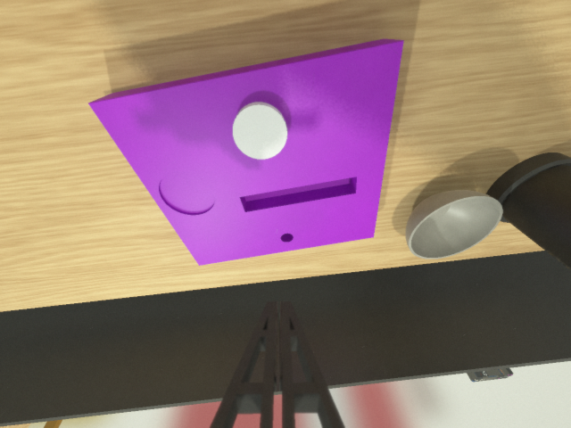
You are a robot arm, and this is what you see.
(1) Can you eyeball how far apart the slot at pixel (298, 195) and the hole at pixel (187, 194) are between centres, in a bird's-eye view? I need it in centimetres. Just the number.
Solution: 10.5
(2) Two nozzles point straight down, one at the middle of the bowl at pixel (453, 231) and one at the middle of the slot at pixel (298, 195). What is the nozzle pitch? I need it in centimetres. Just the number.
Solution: 18.6
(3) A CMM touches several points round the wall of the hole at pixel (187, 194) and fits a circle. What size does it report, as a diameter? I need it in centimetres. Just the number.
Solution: 5.0
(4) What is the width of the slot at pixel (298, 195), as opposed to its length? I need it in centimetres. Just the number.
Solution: 1.9
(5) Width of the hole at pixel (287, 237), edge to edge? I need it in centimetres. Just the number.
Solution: 1.5
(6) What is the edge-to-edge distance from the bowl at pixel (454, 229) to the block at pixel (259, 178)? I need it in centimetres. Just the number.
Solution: 3.8
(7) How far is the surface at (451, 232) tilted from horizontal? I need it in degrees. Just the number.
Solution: 54
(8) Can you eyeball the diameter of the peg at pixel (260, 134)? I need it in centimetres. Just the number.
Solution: 4.1
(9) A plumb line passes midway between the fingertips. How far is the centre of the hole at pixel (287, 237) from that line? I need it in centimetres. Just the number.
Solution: 9.1
